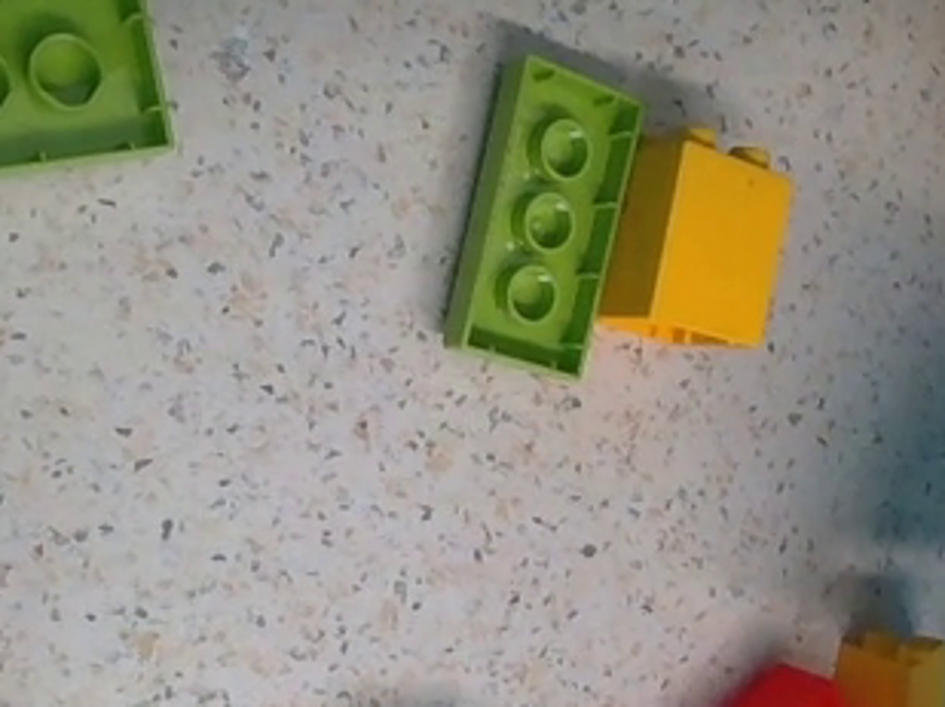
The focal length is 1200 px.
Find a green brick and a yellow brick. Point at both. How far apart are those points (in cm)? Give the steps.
Green brick: pixel (558, 154), depth ≈ 26.2 cm
Yellow brick: pixel (701, 228), depth ≈ 25.4 cm
Gap across the image ≈ 3.5 cm
Depth gap = 26.2 - 25.4 = 0.8 cm
Distance = √(gap across the image² + depth gap²) = √(3.5² + 0.8²) = 3.6 cm
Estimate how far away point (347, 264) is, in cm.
25.2
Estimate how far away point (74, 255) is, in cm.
22.6
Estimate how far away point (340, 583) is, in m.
0.26
